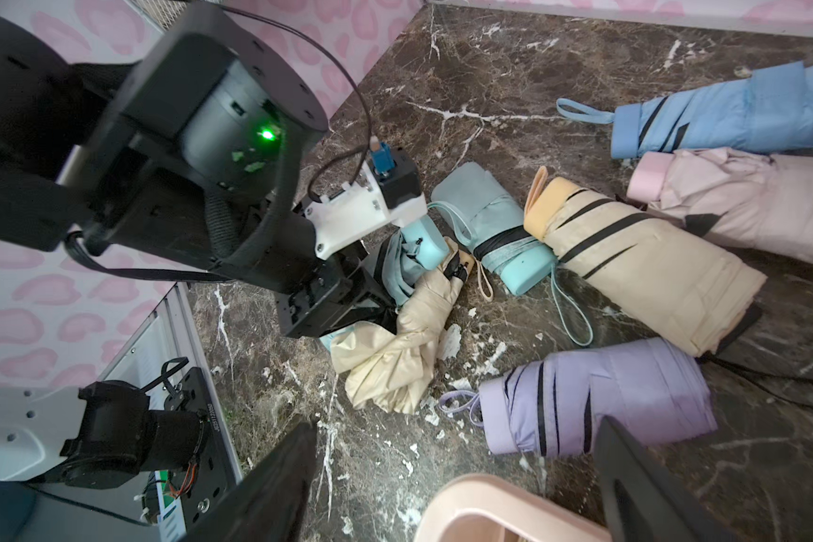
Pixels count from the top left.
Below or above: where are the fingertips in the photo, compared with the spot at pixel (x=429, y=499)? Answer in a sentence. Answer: The fingertips appear above the spot at pixel (x=429, y=499) in the photo.
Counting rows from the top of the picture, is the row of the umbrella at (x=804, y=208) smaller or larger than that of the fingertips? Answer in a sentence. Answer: The row number is smaller for the umbrella at (x=804, y=208).
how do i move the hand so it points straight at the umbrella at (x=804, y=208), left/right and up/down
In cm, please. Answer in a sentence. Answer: Along its own axes, the gripper should go toward the umbrella at (x=804, y=208) by 23.8cm right and 2.4cm up.
